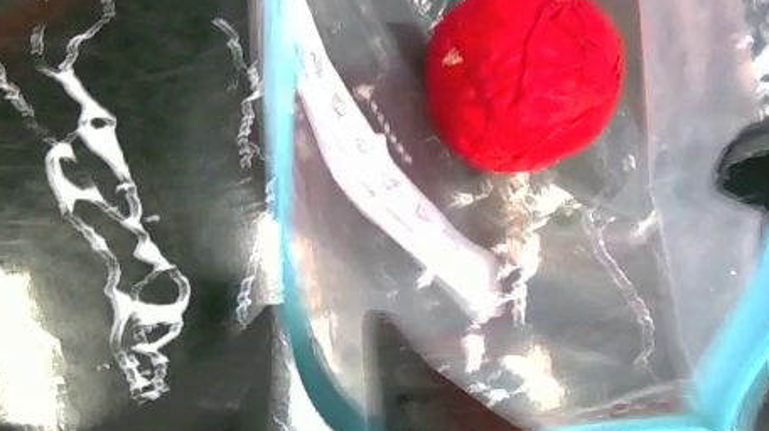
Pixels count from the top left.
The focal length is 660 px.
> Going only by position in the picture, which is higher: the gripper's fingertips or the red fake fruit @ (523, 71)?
In the picture, the red fake fruit @ (523, 71) appears higher than the gripper's fingertips.
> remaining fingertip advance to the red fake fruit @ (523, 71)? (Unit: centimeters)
The red fake fruit @ (523, 71): 9.1cm.
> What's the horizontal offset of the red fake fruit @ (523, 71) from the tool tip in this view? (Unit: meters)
Roughly 0.060m right for the red fake fruit @ (523, 71).
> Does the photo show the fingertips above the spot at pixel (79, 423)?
Yes.
